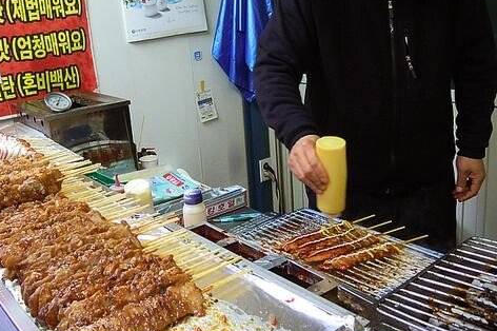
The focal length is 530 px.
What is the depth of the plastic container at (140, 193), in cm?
264.3
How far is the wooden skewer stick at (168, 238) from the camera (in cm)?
186.3
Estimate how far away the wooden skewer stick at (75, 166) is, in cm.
262.9
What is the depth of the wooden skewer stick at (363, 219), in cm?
215.4
